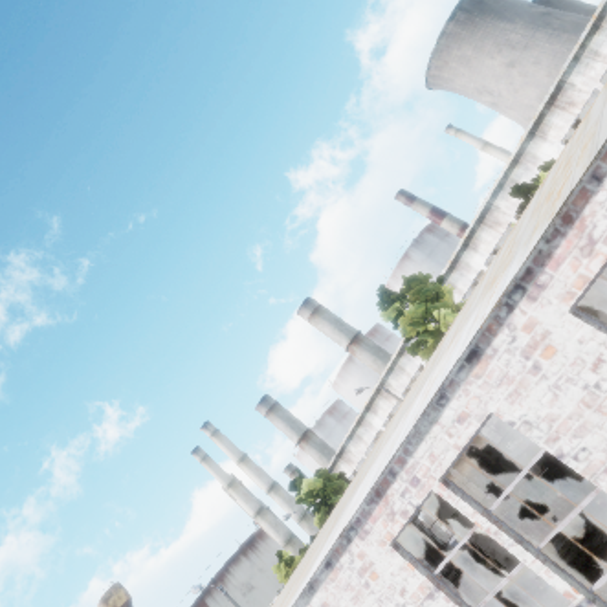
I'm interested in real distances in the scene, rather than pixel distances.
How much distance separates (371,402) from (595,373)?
46.9 meters

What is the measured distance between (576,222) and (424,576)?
6944 mm

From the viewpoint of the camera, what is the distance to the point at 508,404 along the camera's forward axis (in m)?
9.51

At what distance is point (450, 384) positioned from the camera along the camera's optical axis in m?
9.87

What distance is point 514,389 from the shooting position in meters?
9.36

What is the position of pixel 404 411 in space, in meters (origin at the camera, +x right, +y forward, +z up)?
(2.14, 14.55, -2.30)

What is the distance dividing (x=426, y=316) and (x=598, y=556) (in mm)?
11902

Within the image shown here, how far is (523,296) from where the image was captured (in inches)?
344

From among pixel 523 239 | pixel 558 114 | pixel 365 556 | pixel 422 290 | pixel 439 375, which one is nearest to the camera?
pixel 523 239

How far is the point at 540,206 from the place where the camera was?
10742 millimetres

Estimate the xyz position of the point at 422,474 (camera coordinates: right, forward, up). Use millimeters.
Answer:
(1848, 10839, -2691)

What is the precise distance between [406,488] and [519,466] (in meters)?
14.8

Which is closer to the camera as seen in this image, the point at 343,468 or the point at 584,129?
the point at 584,129

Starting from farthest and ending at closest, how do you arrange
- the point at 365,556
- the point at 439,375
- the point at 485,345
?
1. the point at 365,556
2. the point at 439,375
3. the point at 485,345

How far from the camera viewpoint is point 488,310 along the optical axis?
9054 millimetres

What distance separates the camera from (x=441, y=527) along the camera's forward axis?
55.3 m

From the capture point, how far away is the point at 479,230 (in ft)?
144

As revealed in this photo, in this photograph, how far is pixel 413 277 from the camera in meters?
29.0

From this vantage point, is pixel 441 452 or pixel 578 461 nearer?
pixel 578 461

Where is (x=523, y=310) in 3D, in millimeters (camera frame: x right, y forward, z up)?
(2914, 8808, 7)

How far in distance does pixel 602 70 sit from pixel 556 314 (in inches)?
1340

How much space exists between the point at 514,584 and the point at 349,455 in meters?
35.8
